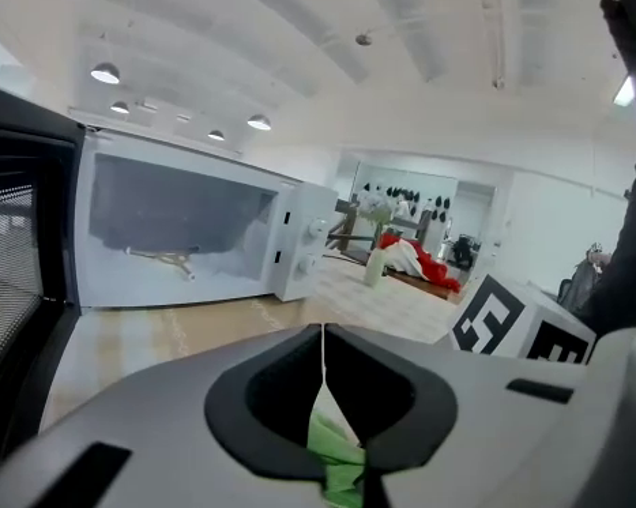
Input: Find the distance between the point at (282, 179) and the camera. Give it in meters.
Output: It's roughly 0.34 m from the lens.
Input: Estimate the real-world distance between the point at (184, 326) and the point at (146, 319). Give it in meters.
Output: Around 0.06 m, point to point.
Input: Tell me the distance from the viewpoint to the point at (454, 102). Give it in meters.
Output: Roughly 2.36 m from the viewpoint.
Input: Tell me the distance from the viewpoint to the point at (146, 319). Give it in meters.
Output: 0.26 m, roughly.
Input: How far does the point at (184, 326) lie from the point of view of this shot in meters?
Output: It's roughly 0.28 m from the lens.
